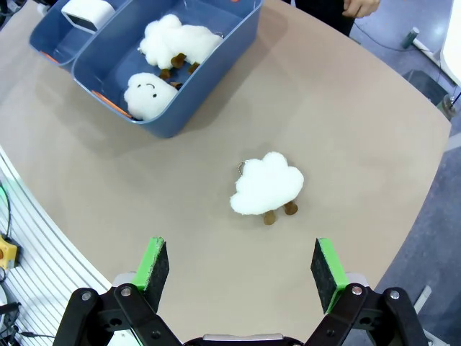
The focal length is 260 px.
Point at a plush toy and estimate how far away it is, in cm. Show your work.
Location: (269, 184)
Endpoints: (260, 214), (280, 153)
Size in pixels = sqrt((280 - 260)^2 + (214 - 153)^2) = 64 px
Physical size ≈ 8.6 cm
Depth = focal length * physical size / size in pixels = 260 * 8.6 / 64 = 34.9 cm
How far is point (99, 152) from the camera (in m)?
0.407
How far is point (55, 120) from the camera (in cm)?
42.5
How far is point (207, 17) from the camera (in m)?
0.423
